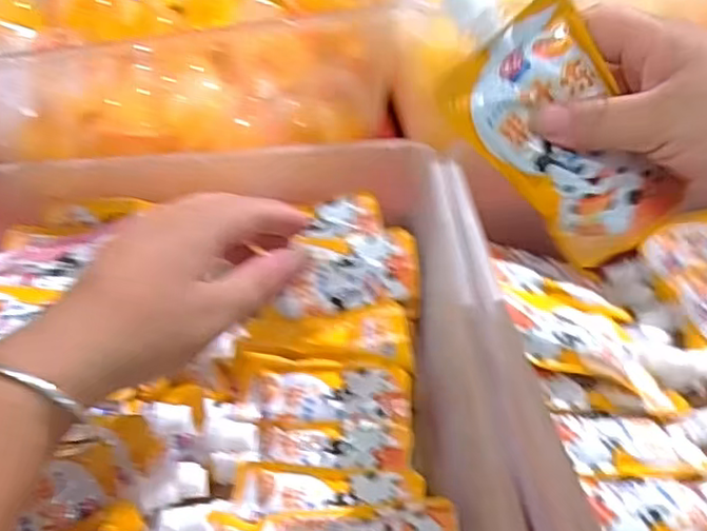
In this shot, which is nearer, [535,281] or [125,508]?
[125,508]

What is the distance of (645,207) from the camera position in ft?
0.96

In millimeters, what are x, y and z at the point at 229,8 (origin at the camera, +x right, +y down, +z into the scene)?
(-94, -190, 517)

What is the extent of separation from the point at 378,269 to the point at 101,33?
26.4cm

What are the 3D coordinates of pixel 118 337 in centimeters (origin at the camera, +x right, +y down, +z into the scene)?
(-8.7, 2.7, 24.7)

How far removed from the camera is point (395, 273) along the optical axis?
16.98 inches

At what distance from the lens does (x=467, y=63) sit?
0.944 ft

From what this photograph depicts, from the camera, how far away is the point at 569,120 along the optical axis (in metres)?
0.28

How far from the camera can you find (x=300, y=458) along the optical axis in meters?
0.39

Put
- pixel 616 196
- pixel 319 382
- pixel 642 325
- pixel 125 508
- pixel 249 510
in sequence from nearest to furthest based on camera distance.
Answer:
pixel 616 196, pixel 125 508, pixel 249 510, pixel 319 382, pixel 642 325

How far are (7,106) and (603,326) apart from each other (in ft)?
1.28

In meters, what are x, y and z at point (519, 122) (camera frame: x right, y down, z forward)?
(0.068, -0.058, 0.291)

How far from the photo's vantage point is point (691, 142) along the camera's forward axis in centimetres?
24.9

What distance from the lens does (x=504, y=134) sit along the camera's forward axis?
29.3 cm

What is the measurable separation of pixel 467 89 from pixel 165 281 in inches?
5.72

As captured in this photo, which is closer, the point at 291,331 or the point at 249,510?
the point at 249,510

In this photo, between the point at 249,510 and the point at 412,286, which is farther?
the point at 412,286

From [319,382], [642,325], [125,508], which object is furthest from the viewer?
[642,325]

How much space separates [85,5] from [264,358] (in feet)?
0.96

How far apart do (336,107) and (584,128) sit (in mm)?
231

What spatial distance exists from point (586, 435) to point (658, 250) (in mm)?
182

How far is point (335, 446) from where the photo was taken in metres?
0.39

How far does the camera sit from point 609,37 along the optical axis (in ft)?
0.92
